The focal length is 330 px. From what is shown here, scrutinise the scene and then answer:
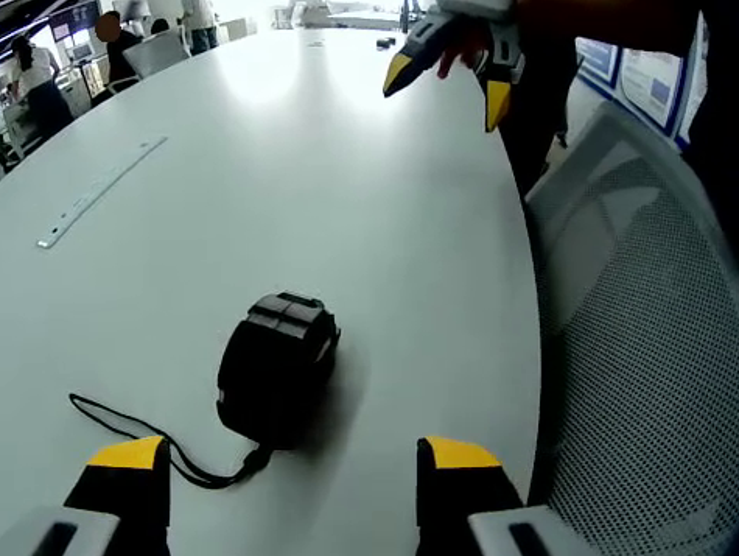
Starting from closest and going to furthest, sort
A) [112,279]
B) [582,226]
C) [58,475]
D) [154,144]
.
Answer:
[58,475], [112,279], [582,226], [154,144]

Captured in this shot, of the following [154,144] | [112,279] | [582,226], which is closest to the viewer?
[112,279]

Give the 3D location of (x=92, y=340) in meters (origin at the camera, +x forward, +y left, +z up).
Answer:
(0.214, 0.244, -0.055)

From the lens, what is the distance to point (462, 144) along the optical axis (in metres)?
0.490

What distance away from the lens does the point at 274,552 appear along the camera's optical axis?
0.142m

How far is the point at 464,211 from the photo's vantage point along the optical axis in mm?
367

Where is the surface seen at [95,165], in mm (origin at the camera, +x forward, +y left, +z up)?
(418, 482, 217)

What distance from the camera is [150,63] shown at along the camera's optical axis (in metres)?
1.043

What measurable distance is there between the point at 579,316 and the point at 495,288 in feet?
0.328

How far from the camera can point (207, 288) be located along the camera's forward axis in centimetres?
26.5

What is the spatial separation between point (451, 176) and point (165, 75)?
1124 mm

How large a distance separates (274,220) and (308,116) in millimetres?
297

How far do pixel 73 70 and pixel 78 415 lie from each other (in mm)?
3775

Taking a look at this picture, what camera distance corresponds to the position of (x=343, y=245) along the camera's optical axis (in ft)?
1.027

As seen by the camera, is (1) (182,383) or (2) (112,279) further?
(2) (112,279)

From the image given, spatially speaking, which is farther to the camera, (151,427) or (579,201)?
(579,201)

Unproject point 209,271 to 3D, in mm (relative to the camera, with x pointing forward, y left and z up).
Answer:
(278, 147, 7)

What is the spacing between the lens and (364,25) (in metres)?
3.033

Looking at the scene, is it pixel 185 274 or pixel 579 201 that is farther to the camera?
pixel 579 201

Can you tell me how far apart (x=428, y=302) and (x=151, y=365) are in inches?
9.21

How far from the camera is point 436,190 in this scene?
1.276 ft

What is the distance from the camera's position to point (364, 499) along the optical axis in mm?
172

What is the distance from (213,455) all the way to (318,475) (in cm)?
7.1
